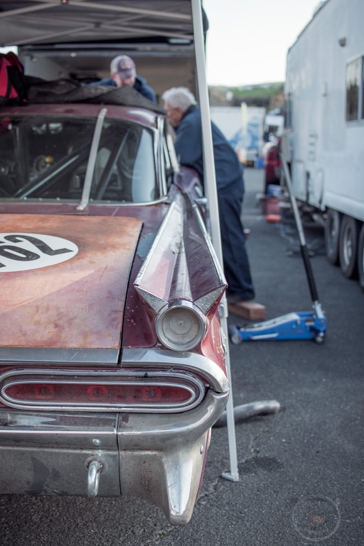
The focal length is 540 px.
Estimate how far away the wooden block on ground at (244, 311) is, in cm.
523.4
